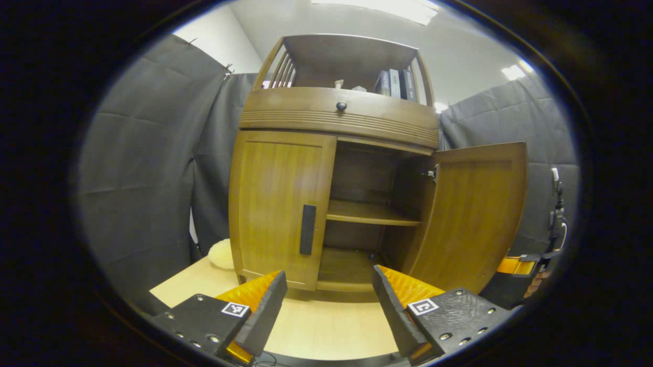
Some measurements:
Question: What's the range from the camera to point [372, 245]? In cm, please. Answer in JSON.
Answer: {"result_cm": 81.7}

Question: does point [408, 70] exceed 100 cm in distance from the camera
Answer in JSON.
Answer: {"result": false}

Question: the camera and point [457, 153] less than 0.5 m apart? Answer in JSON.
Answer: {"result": true}

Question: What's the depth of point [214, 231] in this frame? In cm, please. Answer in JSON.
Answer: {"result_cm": 92.9}

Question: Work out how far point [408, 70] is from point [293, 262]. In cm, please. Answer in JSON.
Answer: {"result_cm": 97.2}

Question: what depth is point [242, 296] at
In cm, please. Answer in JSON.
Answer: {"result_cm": 8.3}

